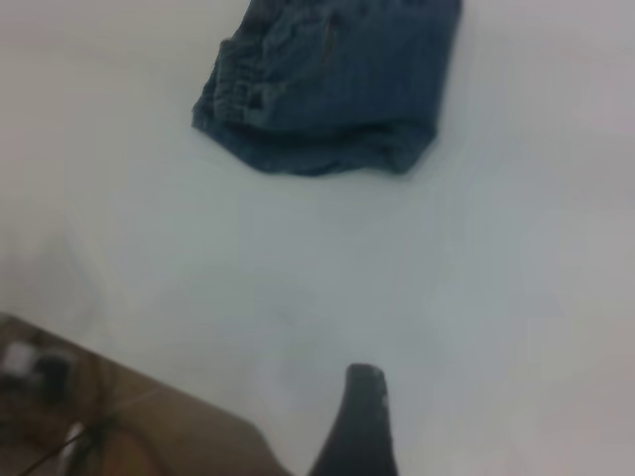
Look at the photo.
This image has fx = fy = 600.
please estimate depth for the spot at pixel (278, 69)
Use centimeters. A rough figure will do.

62 cm.

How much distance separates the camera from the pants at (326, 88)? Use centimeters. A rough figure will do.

59 cm.

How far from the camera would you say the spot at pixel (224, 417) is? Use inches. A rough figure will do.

22 in.

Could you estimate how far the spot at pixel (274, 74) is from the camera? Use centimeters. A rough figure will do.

62 cm.

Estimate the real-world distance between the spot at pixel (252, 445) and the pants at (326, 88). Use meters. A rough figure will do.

0.35 m.

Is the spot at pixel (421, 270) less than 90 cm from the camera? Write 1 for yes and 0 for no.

1

